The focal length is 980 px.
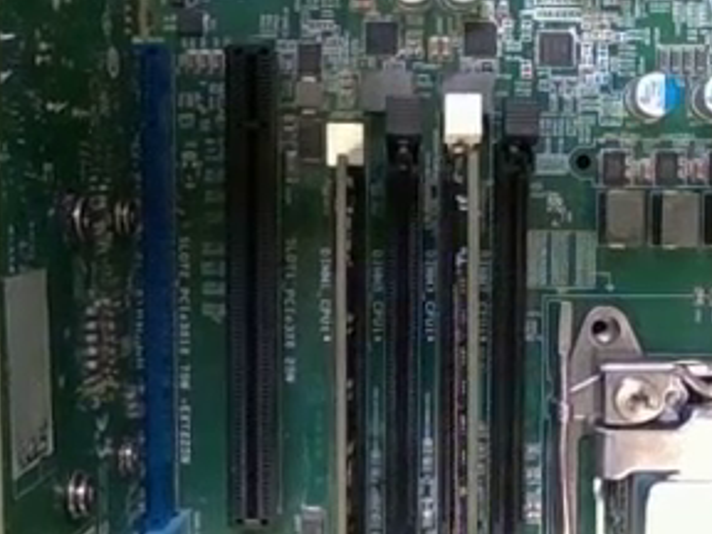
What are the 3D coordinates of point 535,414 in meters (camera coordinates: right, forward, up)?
(0.035, 0.187, -0.028)

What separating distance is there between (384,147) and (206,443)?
0.219ft

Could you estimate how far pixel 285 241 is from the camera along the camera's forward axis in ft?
0.617

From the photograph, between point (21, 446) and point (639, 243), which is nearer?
point (21, 446)

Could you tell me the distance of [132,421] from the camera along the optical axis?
174 millimetres

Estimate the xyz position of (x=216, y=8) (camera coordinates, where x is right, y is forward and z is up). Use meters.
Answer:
(-0.027, 0.187, 0.049)

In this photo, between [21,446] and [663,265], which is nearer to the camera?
[21,446]

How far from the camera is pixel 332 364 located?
0.189m

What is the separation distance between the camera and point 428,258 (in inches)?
7.22

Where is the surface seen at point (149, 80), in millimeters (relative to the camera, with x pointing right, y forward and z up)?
(-39, 185, 35)

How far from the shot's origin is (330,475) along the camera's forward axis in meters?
0.190

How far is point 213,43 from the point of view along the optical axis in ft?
0.616

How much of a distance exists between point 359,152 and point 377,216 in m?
0.020

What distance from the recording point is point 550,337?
0.187 meters

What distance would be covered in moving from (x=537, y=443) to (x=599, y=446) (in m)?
0.012

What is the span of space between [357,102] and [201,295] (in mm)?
48

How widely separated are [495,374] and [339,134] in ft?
0.182

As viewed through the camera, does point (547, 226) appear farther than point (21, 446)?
Yes

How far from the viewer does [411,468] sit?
0.612 feet

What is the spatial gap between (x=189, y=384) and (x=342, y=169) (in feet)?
0.187

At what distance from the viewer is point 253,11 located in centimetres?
18.7
